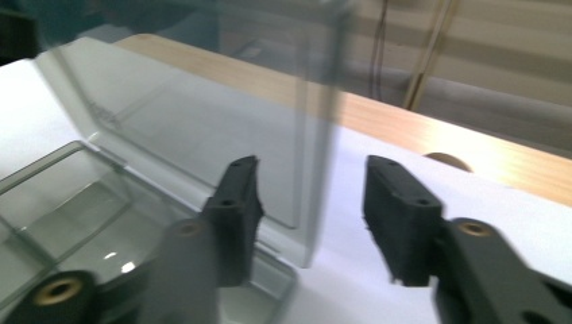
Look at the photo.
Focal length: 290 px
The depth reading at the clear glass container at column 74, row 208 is 22 cm.
